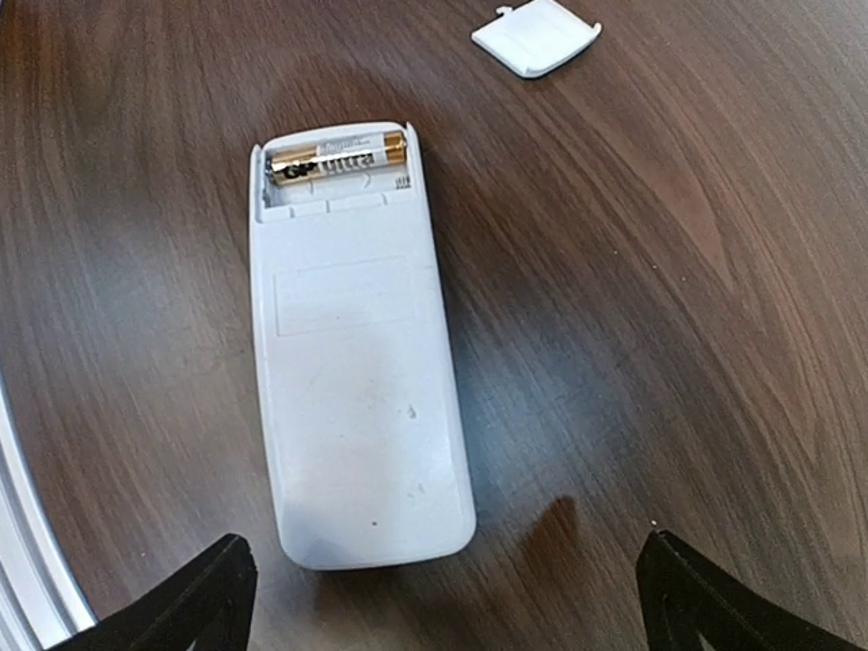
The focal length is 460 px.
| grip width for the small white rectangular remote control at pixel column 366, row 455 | 5.2 centimetres. |
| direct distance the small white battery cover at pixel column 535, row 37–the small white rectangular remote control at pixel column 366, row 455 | 17.1 centimetres. |
